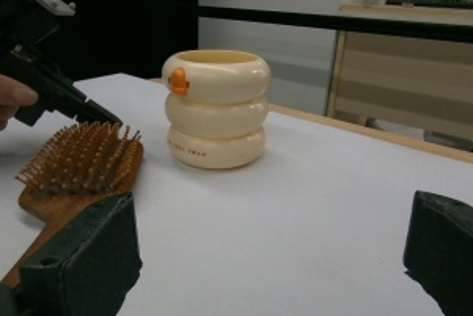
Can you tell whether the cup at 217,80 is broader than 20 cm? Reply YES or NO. NO
